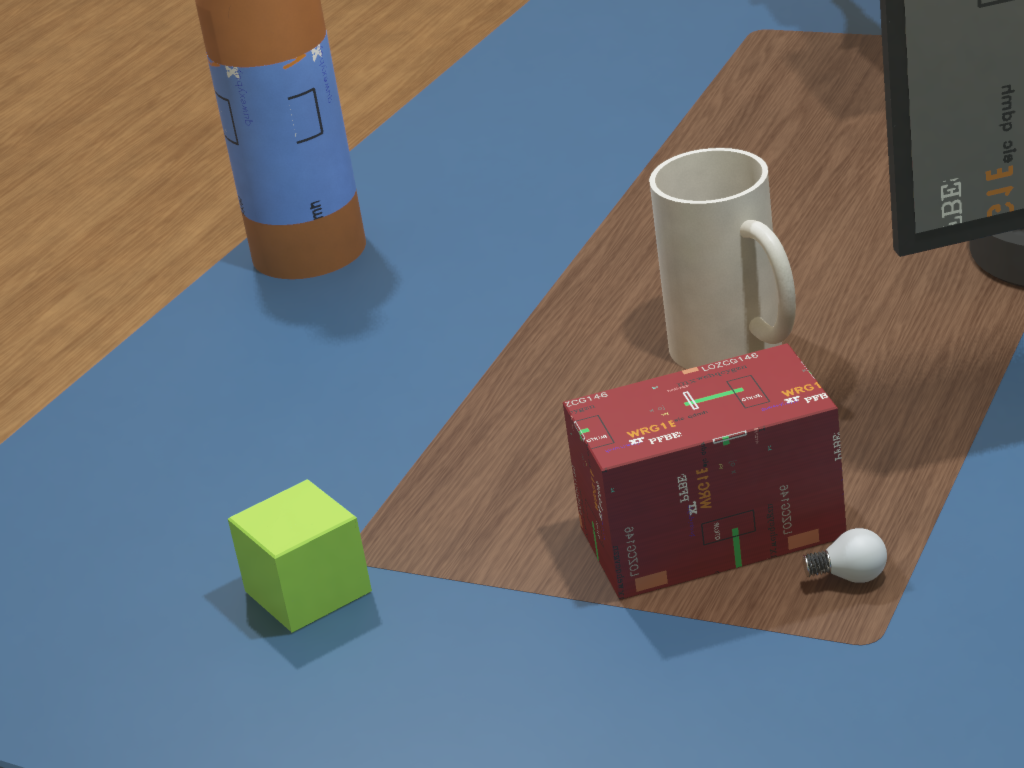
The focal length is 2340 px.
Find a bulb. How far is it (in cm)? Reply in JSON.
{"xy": [850, 557], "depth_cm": 114.8}
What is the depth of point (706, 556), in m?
1.178
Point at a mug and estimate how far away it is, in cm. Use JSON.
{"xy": [719, 257], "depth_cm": 130.3}
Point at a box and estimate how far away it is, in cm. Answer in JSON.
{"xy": [706, 469], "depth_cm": 115.1}
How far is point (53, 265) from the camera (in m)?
3.636
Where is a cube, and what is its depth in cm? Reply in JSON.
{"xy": [300, 555], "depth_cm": 117.4}
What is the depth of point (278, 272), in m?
1.512
